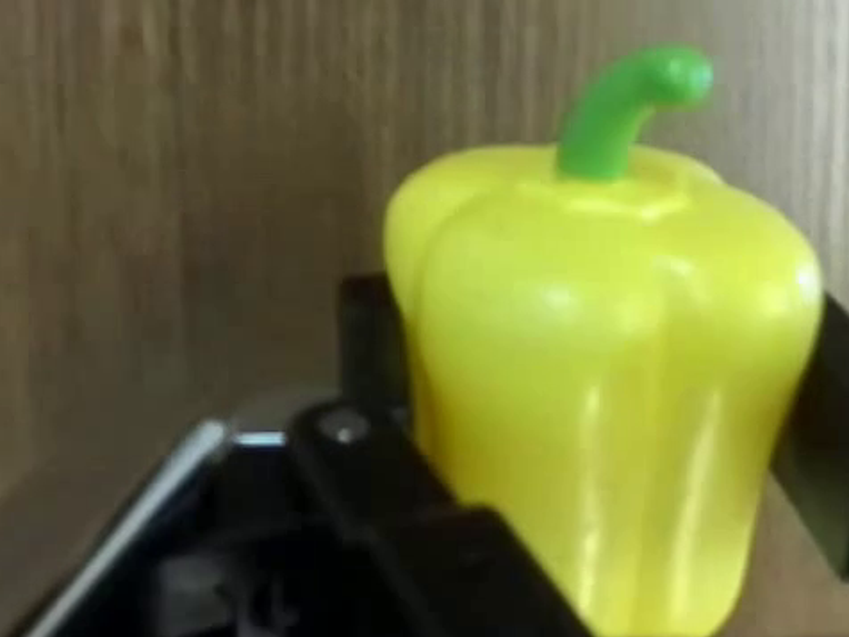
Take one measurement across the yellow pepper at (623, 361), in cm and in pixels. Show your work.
Actual size ≈ 6.1 cm
Endpoints: (508, 147), (742, 581)
Apparent size = √((742 − 508)² + (581 − 147)²) = 493 px
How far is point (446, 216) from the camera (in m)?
0.159
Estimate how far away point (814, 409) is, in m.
0.146
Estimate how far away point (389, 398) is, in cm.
13.3
